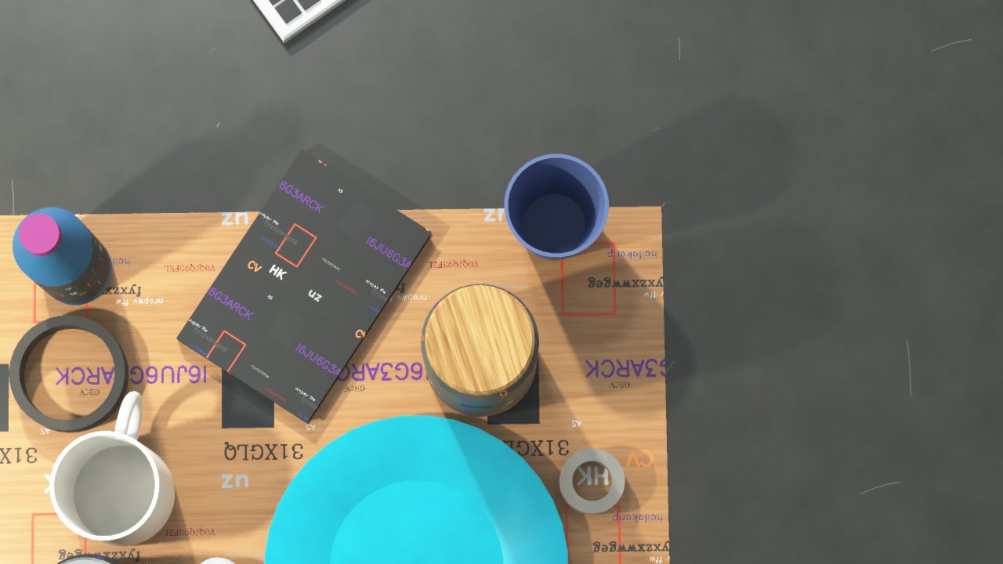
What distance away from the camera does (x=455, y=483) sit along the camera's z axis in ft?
7.27

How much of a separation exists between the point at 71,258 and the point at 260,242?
0.617 feet

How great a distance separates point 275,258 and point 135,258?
4.55 inches

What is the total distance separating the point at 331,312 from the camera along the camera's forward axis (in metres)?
2.23

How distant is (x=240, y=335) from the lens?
87.59 inches

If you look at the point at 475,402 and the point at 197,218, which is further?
the point at 197,218

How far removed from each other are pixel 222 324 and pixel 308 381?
0.08 meters

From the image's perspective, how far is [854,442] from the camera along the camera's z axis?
7.311 feet

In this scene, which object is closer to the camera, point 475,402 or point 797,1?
point 475,402

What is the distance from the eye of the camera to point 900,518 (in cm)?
222.0

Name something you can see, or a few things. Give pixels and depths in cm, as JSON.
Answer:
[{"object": "cup", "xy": [556, 206], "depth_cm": 225.0}]

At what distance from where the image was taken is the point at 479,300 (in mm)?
2088

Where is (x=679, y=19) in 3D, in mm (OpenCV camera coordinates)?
(146, -215, 2277)

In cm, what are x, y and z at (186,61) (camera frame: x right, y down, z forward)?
(-25.7, -18.1, 227.1)

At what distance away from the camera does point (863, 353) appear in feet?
7.34

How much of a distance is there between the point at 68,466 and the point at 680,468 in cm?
48.5

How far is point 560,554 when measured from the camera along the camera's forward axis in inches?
86.58

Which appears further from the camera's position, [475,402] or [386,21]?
[386,21]
